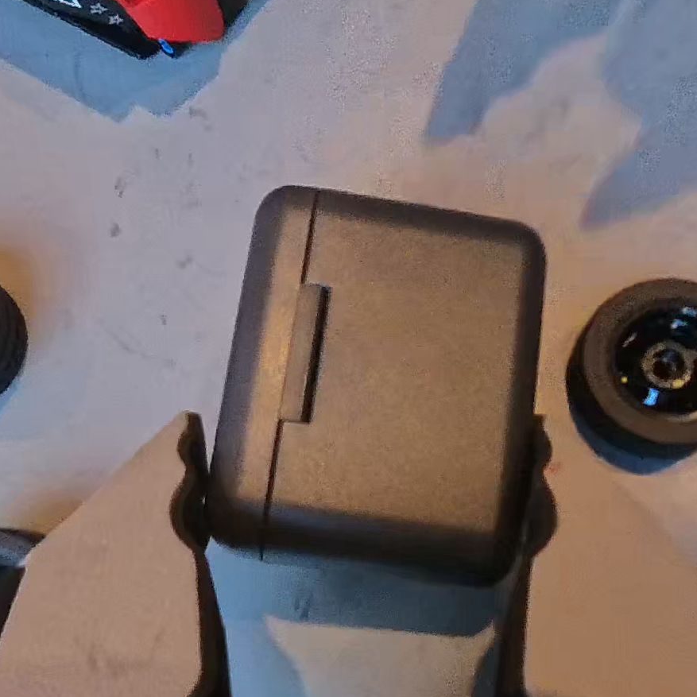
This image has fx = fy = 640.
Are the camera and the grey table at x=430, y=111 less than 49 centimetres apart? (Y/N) Y.
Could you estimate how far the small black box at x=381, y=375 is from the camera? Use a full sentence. The z-distance from the camera to the small black box at x=381, y=375 is 11.9 centimetres.
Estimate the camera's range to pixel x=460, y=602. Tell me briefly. The image puts pixel x=460, y=602 at a depth of 14.9 centimetres.
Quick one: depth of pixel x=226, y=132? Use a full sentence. From the viewpoint of this photo, pixel x=226, y=132 is 20.6 centimetres away.
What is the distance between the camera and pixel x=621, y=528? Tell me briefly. Pixel x=621, y=528 has a depth from the camera of 9.3 centimetres.
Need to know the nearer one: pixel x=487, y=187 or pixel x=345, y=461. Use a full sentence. Between pixel x=487, y=187 and pixel x=345, y=461, the one closer to the camera is pixel x=345, y=461.
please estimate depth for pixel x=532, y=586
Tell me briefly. Pixel x=532, y=586 sits 8.2 centimetres from the camera.
